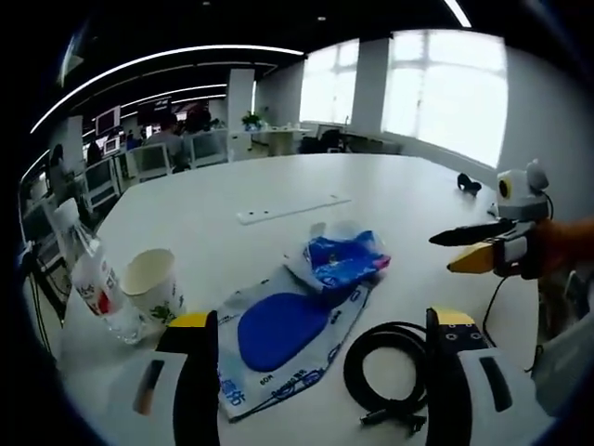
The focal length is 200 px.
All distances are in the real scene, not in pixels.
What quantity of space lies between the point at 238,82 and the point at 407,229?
19.473ft

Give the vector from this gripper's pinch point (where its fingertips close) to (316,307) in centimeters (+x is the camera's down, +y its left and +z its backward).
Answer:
(4.0, -0.2, -9.3)

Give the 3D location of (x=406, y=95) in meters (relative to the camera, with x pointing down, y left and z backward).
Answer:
(-1.845, -1.250, -2.029)

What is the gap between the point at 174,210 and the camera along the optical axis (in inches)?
16.35

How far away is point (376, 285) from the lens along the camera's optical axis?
0.27 metres

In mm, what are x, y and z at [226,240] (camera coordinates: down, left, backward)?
(20, 163, -333)

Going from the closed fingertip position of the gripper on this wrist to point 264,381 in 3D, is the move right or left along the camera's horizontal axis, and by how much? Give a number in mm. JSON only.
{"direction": "left", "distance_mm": 45}

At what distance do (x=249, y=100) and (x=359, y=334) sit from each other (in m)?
6.03

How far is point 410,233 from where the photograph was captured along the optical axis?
402 mm

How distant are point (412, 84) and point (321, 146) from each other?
1.62m

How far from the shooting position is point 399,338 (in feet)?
0.60

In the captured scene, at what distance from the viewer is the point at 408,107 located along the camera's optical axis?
6.847 ft

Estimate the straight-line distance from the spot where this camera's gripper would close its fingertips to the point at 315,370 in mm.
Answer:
91

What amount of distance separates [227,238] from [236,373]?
248 millimetres

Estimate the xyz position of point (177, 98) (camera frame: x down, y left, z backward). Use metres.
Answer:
(-3.918, 4.136, -3.754)

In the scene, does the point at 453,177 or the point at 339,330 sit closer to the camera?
the point at 339,330

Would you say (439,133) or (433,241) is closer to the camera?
(433,241)

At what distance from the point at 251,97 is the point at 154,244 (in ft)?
19.11

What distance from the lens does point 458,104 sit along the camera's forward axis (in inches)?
59.66

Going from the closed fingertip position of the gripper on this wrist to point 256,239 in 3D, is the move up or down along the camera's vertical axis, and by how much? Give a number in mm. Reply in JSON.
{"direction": "up", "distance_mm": 33}

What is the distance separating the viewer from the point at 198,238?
327mm

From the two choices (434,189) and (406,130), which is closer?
(434,189)

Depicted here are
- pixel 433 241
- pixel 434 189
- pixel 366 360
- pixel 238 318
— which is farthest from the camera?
pixel 434 189

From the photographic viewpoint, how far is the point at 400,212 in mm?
491

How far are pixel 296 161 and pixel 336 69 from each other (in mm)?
3345

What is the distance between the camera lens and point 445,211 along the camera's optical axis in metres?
0.54

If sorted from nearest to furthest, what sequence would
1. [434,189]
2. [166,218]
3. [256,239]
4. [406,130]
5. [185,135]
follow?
[256,239] < [166,218] < [434,189] < [185,135] < [406,130]
